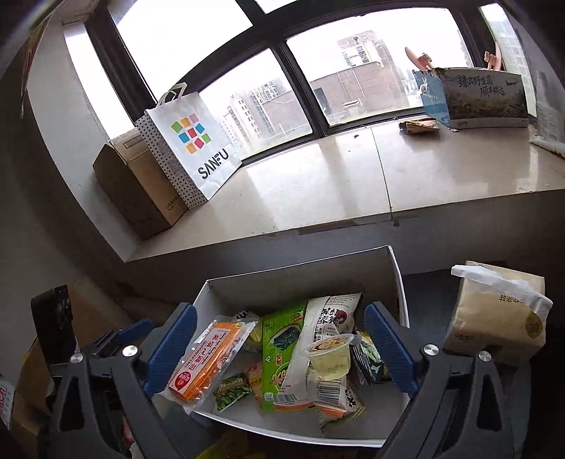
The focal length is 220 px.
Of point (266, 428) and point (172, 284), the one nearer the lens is point (266, 428).
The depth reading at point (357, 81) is 56.0 cm.
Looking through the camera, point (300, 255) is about 35.8 cm away.
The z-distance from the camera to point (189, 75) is 66.2 cm.
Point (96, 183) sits 61.8 cm from the camera.
